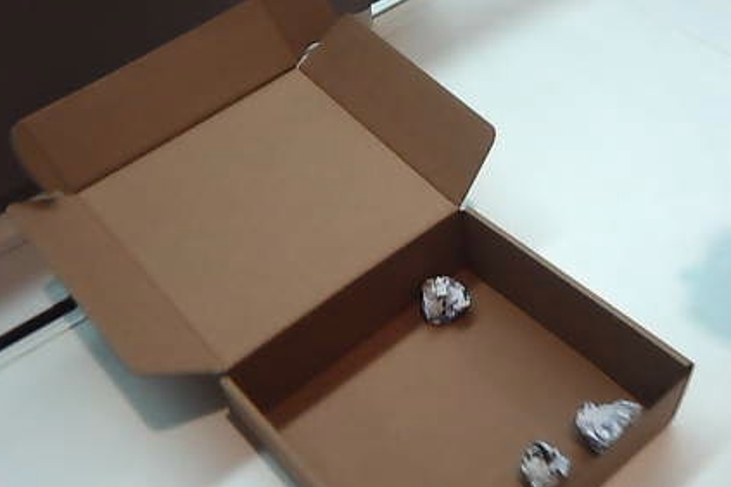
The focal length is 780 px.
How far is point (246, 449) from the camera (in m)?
0.51
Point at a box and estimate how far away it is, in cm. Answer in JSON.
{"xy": [247, 215], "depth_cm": 53.2}
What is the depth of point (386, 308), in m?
0.54
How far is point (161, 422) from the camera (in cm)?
52.4
